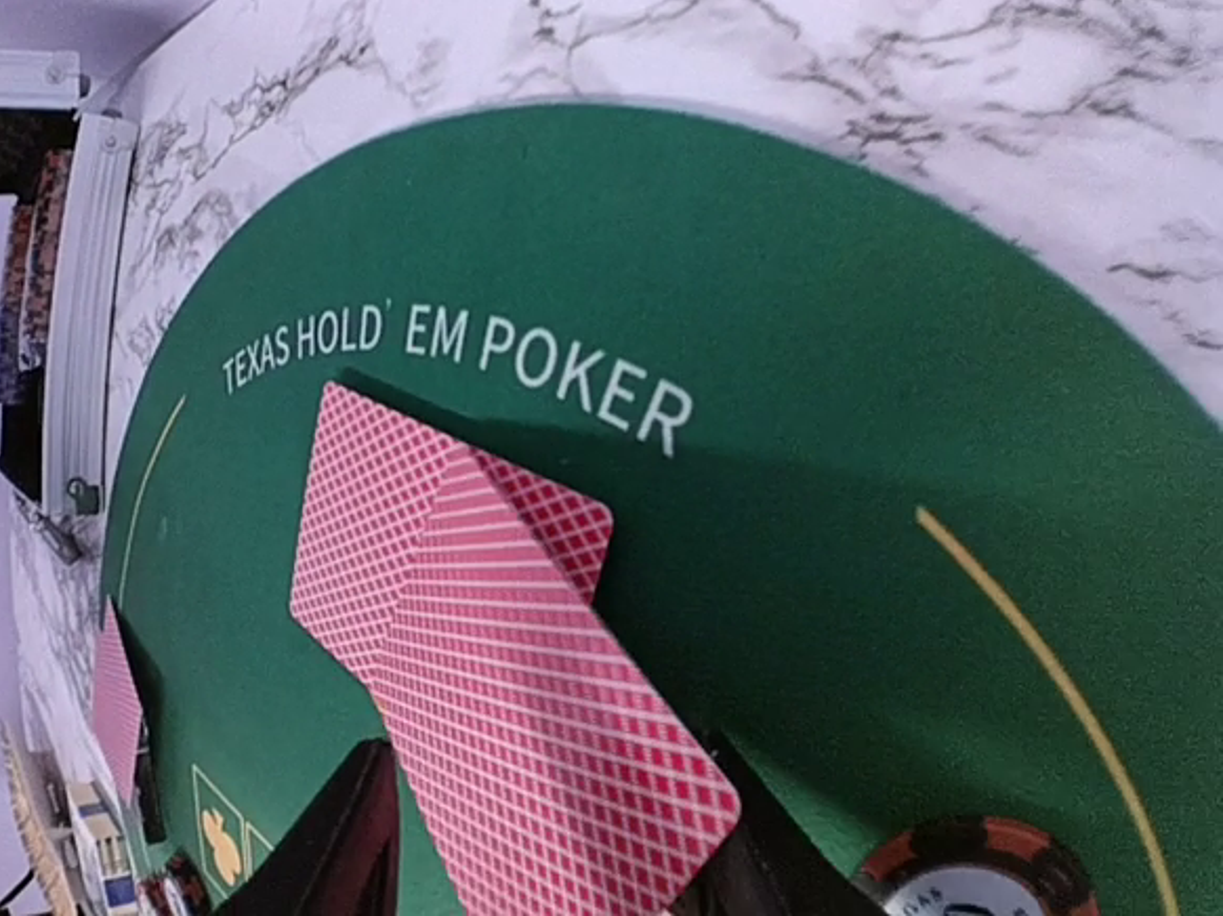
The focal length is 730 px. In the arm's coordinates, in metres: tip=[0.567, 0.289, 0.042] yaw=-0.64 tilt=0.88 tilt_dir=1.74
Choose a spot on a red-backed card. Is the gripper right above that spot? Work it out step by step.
Red-backed card: pixel (572, 799)
Going straight down, the gripper lands at: (541, 772)
Gap right in the picture: about 0.006 m
Gap up in the picture: about -0.002 m
Picture right, in the arm's axes = (cos(yaw), sin(yaw)) = (cos(-0.64), sin(-0.64)) = (0.802, -0.597)
Picture up, in the arm's axes = (-sin(yaw), cos(yaw)) = (0.597, 0.802)
Move = gap right * picture right + gap up * picture up = 0.006 * (0.802, -0.597) + (-0.002) * (0.597, 0.802) = (0.004, -0.005) m
New position = tip + move = (0.567, 0.289) + (0.004, -0.005) = (0.571, 0.284) m
Distance to move = sqrt(0.004^2 + (-0.005)^2) = 0.006 m
Lined up (within 0.02 m)? 0.006 < 0.02, so yes
